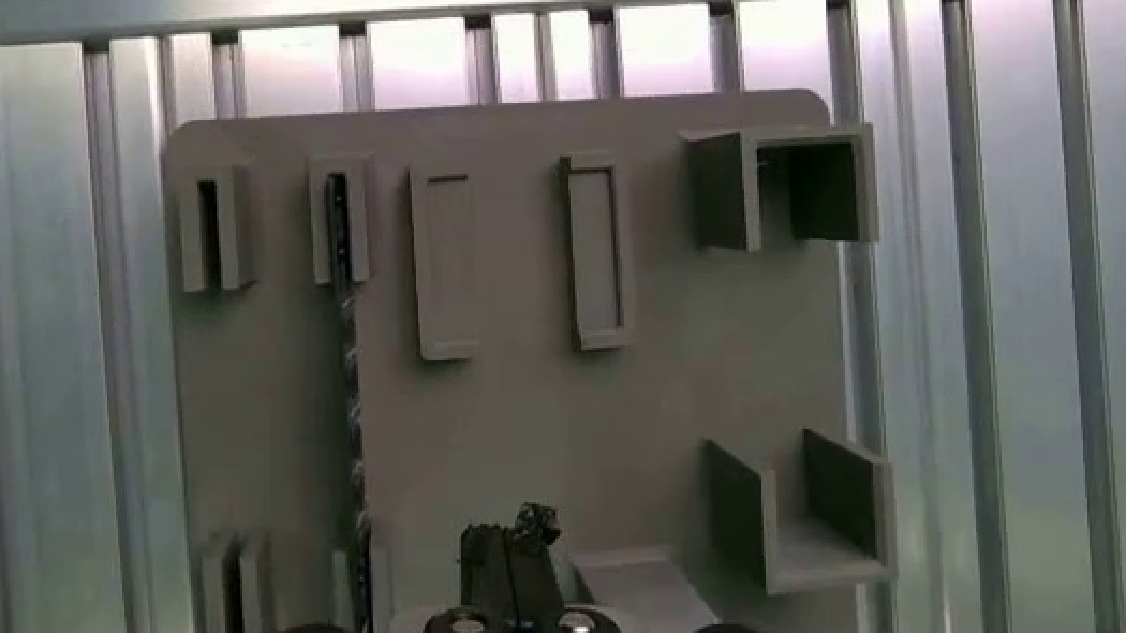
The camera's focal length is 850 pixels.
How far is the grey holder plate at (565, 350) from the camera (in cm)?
26.6
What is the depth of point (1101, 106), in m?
0.284
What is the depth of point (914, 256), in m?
0.279
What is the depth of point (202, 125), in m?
0.257
